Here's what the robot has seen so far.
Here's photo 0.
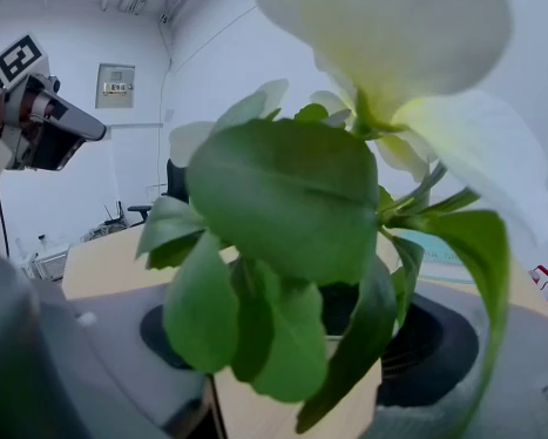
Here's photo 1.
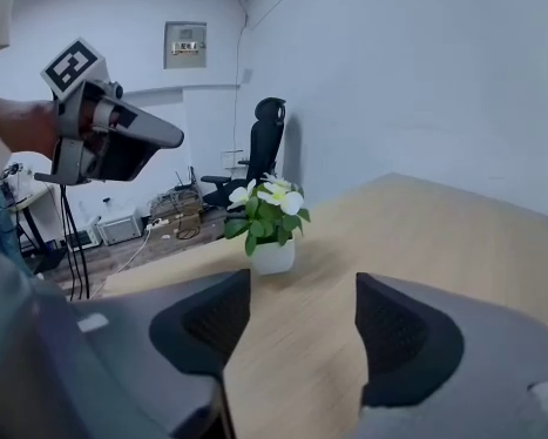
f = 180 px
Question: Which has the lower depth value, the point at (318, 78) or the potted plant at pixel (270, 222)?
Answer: potted plant at pixel (270, 222)

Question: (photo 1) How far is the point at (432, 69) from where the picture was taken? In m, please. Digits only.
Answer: 0.36

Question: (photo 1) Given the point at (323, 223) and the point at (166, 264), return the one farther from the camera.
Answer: point at (323, 223)

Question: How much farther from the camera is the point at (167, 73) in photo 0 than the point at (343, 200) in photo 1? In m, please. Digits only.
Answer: 1.17

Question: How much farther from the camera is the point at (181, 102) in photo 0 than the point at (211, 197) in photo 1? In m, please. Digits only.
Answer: 0.28

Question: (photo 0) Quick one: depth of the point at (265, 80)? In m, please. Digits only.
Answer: 0.91

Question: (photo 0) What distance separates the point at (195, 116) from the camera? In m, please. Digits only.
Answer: 1.52

